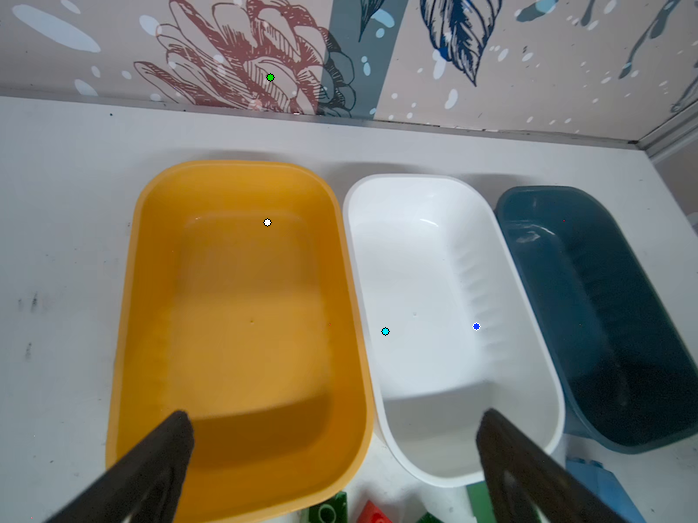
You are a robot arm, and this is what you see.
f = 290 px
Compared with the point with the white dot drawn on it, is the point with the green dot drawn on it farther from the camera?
yes
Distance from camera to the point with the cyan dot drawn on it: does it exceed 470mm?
no
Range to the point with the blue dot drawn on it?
325mm
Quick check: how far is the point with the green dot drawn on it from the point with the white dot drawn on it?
190mm
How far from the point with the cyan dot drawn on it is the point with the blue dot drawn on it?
104mm
